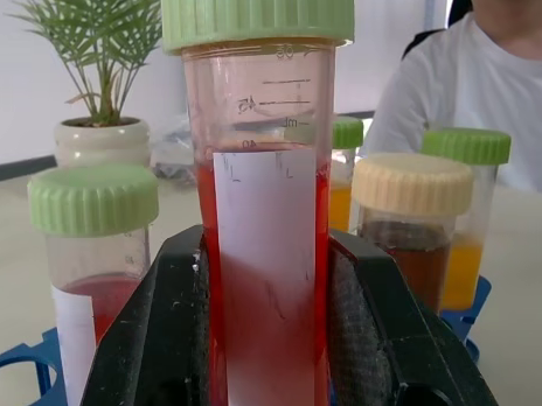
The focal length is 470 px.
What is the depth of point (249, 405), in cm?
8.9
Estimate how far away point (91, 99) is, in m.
0.474
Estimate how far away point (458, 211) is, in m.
0.140
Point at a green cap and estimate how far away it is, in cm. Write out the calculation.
Location: (105, 200)
Endpoints: (29, 205), (157, 197)
Apparent size = √((157 − 29)² + (205 − 197)²) = 128 px
Physical size ≈ 3.4 cm
Distance = focal length × physical size / apparent size = 470 × 3.4 / 128 = 12.5 cm
